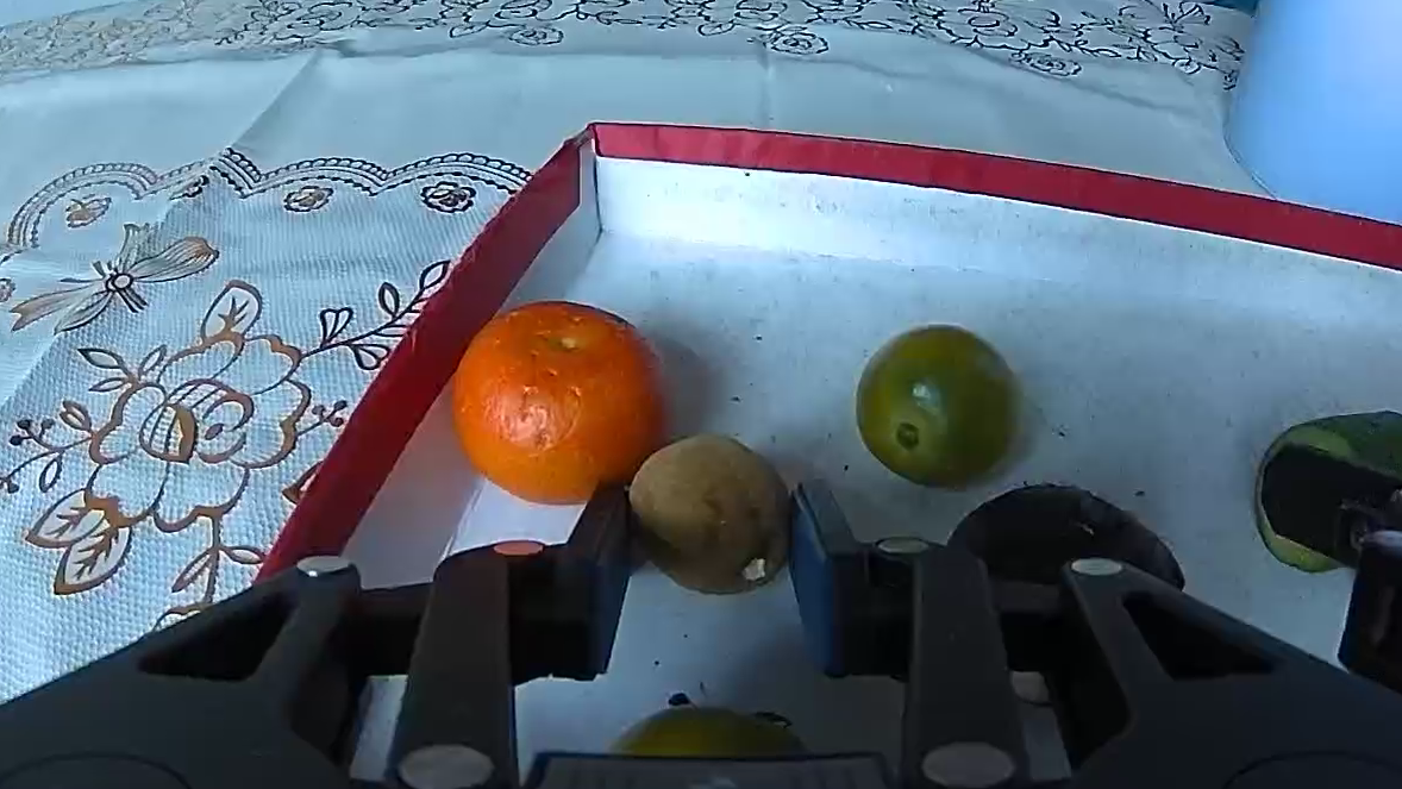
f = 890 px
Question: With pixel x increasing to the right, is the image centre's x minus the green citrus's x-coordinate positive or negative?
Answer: negative

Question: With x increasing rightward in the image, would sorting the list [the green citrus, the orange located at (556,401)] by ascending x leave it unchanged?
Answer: no

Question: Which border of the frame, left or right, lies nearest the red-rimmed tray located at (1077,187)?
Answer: right

